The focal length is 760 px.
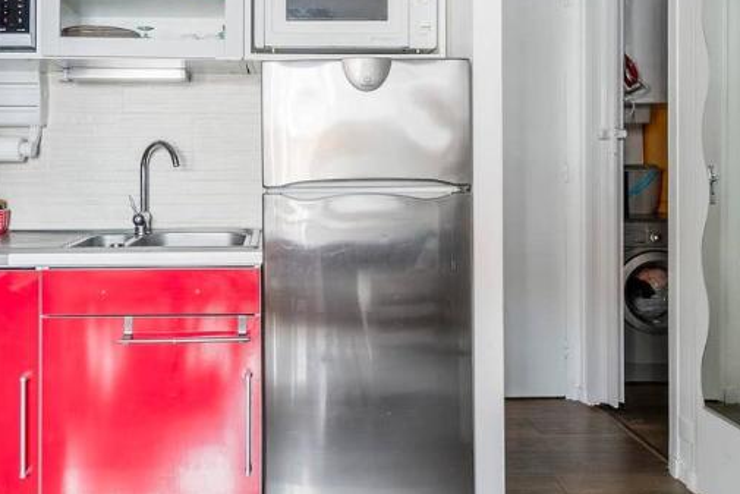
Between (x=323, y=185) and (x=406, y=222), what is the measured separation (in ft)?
0.82

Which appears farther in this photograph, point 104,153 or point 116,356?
point 104,153

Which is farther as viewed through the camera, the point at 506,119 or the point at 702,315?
the point at 506,119

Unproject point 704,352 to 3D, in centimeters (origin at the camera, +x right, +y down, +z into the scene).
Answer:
(114, 35, 286)

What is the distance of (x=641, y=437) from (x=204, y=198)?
83.2 inches

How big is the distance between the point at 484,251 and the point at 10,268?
53.4 inches

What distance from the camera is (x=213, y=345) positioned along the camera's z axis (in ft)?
7.29

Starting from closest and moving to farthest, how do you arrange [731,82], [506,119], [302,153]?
1. [302,153]
2. [731,82]
3. [506,119]

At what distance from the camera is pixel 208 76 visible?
2.80 metres

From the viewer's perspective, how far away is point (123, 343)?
2179mm

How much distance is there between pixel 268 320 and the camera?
2104 millimetres

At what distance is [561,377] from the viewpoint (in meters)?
3.95

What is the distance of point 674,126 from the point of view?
2.94 metres

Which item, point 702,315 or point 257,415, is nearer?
point 257,415

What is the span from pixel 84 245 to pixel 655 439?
250 cm

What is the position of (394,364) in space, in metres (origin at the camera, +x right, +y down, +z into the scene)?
(0.06, 0.31, 2.14)

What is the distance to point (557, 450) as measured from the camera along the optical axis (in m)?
3.29

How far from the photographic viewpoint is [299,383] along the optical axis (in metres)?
2.13

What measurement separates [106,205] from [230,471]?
112 cm

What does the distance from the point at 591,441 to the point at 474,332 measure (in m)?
1.46

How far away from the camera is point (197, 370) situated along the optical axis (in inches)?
87.5

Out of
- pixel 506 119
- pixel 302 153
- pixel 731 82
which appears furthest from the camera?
pixel 506 119

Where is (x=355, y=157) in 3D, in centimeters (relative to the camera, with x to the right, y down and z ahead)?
(-4, -25, 206)
